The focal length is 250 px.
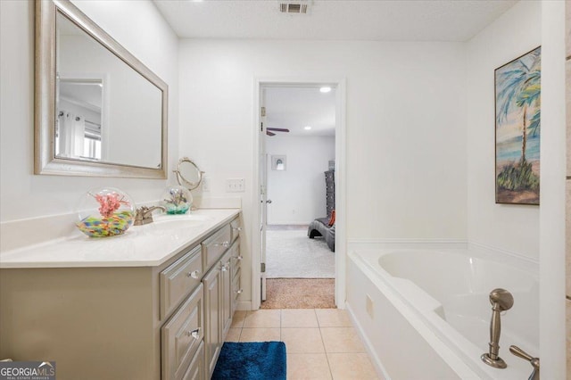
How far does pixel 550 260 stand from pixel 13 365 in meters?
1.39

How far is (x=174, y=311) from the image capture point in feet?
2.92

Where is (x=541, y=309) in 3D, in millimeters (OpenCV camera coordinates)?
(587, 273, 584)

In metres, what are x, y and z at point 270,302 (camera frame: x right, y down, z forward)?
(-0.14, 1.05, 2.36)

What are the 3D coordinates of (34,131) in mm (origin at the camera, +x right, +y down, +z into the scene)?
(-959, -223, 972)

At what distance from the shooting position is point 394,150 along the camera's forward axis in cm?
226

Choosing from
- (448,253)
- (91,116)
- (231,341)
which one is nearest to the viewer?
(91,116)

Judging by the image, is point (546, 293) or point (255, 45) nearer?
point (546, 293)

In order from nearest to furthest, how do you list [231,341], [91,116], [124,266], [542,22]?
[542,22]
[124,266]
[91,116]
[231,341]

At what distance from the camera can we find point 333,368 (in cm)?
154

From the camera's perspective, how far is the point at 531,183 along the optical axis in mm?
1670

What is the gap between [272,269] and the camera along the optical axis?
10.7 feet

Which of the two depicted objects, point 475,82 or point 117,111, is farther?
point 475,82

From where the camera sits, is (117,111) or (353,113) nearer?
(117,111)

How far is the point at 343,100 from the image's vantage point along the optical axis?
7.30ft

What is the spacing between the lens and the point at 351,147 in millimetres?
2246

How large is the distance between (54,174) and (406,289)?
1746mm

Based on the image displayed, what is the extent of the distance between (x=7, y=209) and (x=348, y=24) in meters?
2.33

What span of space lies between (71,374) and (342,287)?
192 centimetres

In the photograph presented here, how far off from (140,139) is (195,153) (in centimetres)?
60

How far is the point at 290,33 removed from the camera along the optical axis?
215 centimetres

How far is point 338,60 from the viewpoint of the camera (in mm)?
2258

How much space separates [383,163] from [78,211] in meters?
2.14
